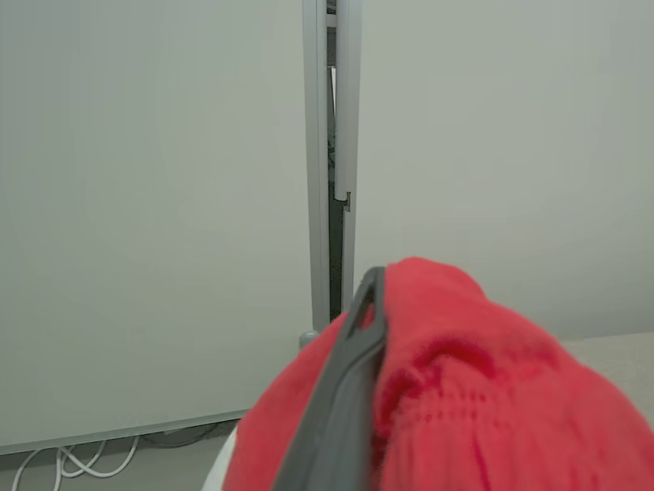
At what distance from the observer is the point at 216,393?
0.77 meters

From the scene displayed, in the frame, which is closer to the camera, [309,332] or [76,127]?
[76,127]

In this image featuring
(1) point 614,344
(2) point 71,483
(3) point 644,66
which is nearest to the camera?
(1) point 614,344

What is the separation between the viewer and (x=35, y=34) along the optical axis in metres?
0.52

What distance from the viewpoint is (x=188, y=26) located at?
0.54m

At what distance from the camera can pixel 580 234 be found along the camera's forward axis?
72.5cm

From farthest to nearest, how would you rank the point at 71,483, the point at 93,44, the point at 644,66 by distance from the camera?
the point at 71,483 > the point at 644,66 > the point at 93,44

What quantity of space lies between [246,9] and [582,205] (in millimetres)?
657

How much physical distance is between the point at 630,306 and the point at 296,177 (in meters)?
0.83

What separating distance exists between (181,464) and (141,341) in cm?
26.9

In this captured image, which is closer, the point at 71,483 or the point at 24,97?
the point at 24,97

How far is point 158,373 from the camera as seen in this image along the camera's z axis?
731 millimetres

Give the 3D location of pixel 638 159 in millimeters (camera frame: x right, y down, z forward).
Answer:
(595, -169, 670)

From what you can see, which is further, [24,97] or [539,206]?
[539,206]

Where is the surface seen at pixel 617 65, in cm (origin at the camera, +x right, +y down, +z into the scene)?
(48.4, -30.8, 59.4)

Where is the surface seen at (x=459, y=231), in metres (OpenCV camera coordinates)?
(0.238, -0.026, 0.693)

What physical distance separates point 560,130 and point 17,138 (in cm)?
79.6

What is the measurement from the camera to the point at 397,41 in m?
0.56

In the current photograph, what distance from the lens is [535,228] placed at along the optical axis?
0.71 meters

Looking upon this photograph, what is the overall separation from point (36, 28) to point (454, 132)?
556mm

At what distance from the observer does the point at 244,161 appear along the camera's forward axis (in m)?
0.61

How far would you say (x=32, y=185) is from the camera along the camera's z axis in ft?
1.93

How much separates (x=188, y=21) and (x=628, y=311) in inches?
40.90
